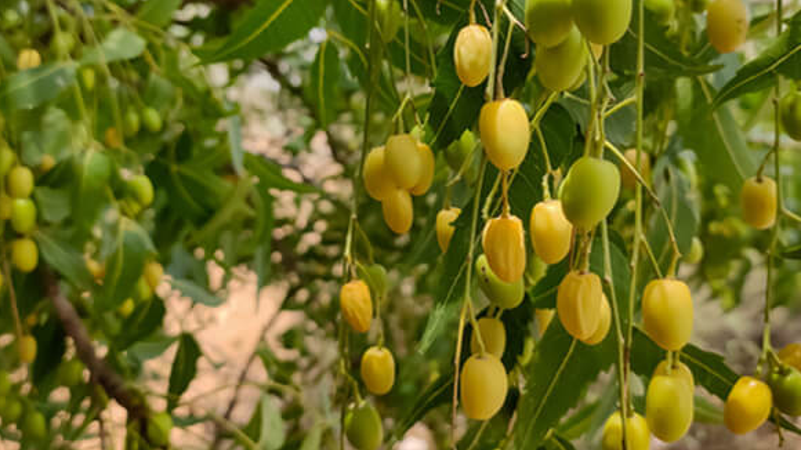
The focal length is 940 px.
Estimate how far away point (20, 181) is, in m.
0.68
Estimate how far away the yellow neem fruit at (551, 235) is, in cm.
28.7
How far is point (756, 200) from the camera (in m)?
0.42
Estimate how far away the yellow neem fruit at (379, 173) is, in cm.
35.6
